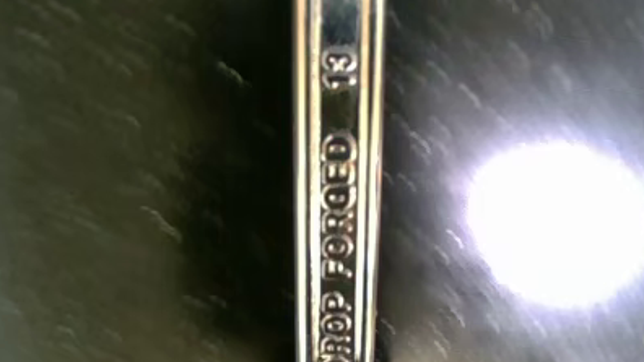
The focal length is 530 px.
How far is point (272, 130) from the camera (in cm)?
7.8
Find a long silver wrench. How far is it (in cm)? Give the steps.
Location: (327, 283)
Edges: (296, 224), (378, 224)
Size in pixels = 378 - 296 = 82 px
True size ≈ 1.2 cm
Distance from the camera = focal length × true size / size in pixels = 530 × 1.2 / 82 = 7.8 cm
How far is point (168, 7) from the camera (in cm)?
7.3
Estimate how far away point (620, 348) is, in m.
0.091
